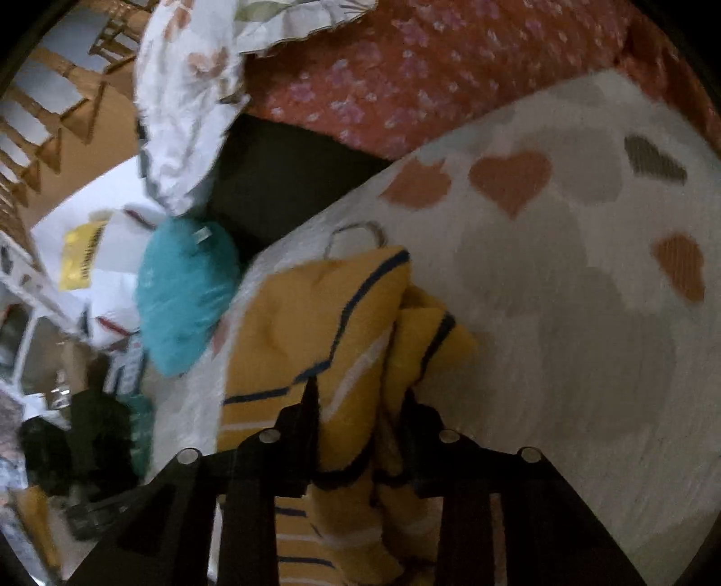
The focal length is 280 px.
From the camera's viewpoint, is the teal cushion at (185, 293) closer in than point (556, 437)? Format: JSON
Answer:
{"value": false}
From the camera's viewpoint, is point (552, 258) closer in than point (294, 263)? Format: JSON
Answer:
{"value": true}
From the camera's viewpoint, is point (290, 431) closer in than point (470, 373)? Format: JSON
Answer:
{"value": true}
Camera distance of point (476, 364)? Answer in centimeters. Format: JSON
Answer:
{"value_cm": 19.5}
